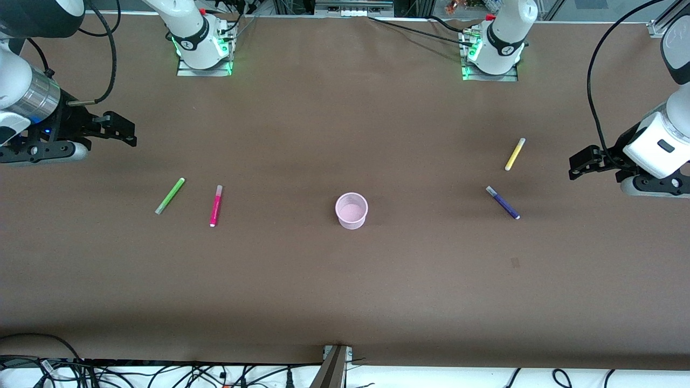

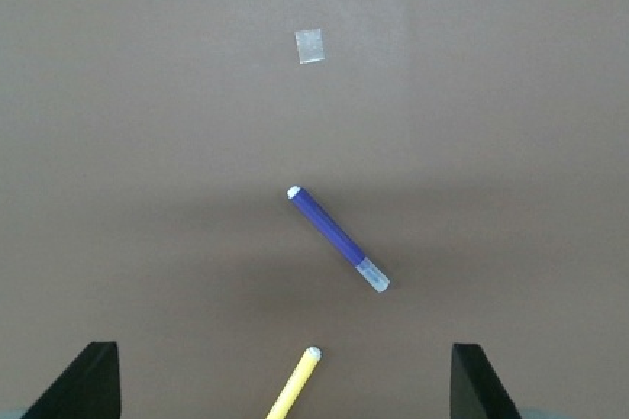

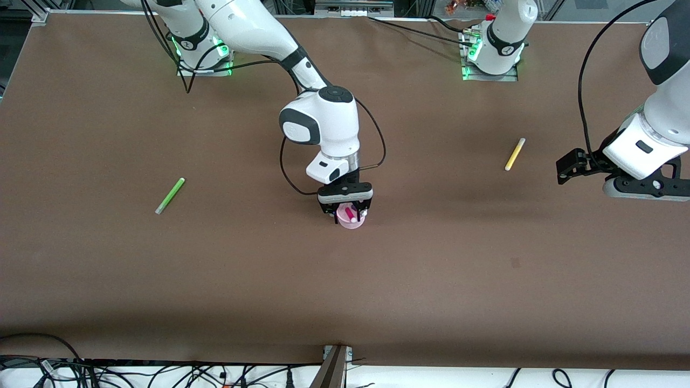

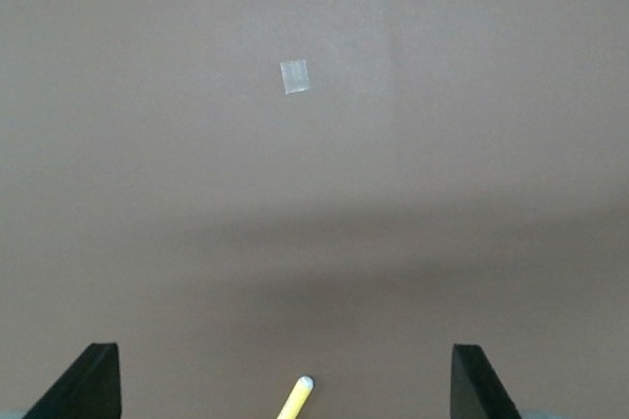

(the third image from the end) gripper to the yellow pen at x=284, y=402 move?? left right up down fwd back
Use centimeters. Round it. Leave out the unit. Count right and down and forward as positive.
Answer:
-3, 23, 37
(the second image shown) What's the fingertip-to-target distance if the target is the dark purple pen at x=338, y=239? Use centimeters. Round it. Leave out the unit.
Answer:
37
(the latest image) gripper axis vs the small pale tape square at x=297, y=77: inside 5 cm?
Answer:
no
